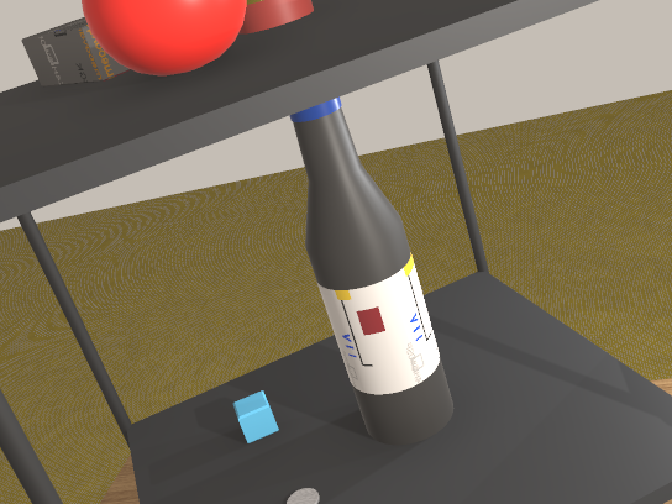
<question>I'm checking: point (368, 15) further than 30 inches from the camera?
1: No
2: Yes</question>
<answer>1</answer>
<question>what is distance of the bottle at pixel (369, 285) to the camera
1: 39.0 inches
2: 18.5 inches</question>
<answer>2</answer>
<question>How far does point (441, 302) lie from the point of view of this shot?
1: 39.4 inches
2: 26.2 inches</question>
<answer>2</answer>
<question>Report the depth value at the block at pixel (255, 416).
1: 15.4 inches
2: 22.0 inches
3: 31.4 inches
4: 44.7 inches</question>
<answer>2</answer>
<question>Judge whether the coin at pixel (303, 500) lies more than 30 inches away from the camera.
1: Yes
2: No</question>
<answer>2</answer>
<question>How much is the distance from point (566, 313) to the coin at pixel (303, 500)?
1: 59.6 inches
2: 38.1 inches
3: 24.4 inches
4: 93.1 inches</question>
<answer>4</answer>
